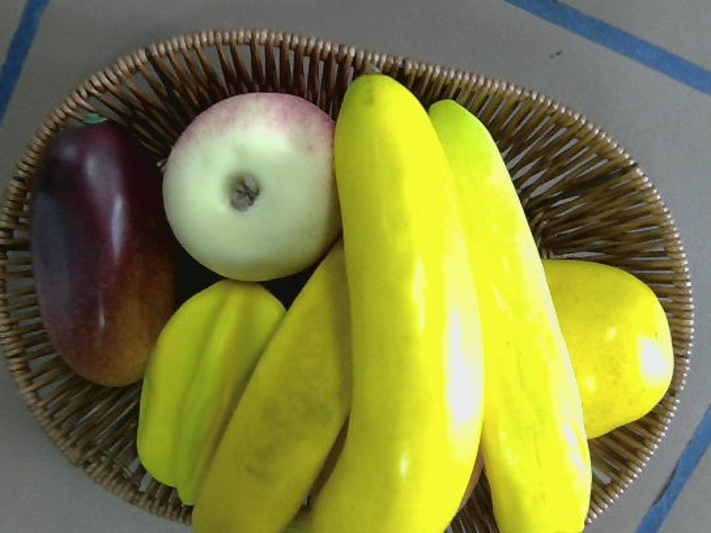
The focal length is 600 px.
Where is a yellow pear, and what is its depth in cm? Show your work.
Pixel: (613, 320)
Endpoints: (597, 263), (637, 417)
Span in the image = √((637 − 597)² + (417 − 263)²) = 159 px
Actual span ≈ 6.2 cm
Depth = focal length × actual span ÷ span in the image = 600 × 6.2 ÷ 159 = 23.4 cm
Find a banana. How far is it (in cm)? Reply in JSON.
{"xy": [535, 448], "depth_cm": 20.6}
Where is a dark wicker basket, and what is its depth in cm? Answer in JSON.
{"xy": [594, 207], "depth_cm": 27.5}
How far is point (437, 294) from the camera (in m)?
0.193
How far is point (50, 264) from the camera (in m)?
0.252
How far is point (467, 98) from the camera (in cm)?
26.0
